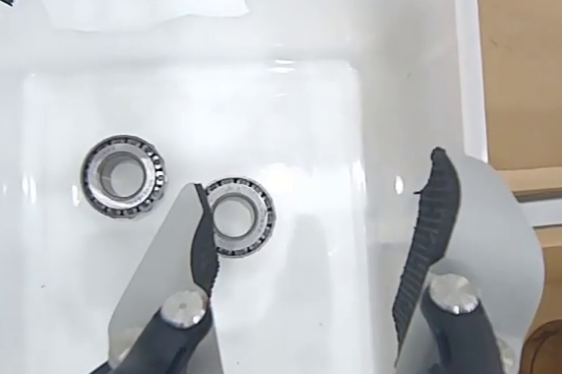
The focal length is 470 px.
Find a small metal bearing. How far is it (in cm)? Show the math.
Pixel: (116, 195)
Edges: (81, 176), (165, 176)
Size in pixels = 165 - 81 = 84 px
Actual size ≈ 3.7 cm
Depth = focal length * actual size / size in pixels = 470 * 3.7 / 84 = 20.7 cm
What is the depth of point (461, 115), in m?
0.152
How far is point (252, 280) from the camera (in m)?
0.232
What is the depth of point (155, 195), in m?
0.218
